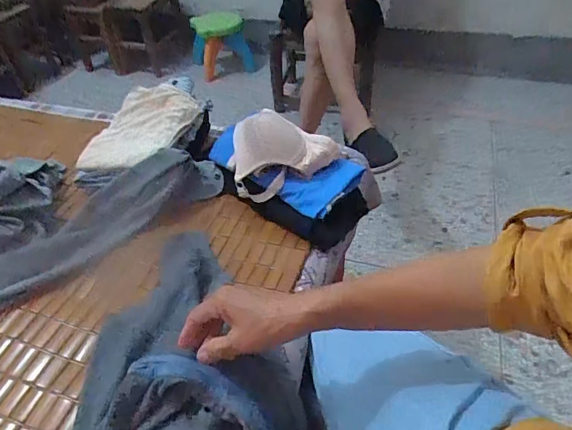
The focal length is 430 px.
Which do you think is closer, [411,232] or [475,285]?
[475,285]

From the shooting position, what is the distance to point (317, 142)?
0.703 metres

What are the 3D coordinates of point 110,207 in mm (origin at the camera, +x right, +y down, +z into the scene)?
(-284, -12, 702)

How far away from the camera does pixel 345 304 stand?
38.7 cm

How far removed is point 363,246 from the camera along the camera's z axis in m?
1.272

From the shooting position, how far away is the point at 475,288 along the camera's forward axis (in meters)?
0.360

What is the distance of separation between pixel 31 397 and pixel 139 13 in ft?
6.423

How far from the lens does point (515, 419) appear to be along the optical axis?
0.372m

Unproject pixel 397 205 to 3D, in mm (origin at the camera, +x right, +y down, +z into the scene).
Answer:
(358, -29, 1394)

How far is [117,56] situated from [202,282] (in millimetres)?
2075

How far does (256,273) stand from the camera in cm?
61.3

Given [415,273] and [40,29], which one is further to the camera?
[40,29]

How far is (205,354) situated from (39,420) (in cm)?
24.8

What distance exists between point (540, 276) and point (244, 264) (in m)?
0.386

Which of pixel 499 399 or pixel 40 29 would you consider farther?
pixel 40 29

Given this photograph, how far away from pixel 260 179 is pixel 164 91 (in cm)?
28.5

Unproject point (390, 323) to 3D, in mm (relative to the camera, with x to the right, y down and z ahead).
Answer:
(96, 101, 402)

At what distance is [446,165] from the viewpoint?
1.509 m

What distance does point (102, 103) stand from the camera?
237.4cm

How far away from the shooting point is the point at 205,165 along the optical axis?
0.765 m

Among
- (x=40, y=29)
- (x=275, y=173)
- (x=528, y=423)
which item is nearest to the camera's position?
(x=528, y=423)

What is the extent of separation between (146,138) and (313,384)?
48.7 cm

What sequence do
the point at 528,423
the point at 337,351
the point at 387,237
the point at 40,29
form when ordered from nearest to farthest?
the point at 528,423 < the point at 337,351 < the point at 387,237 < the point at 40,29
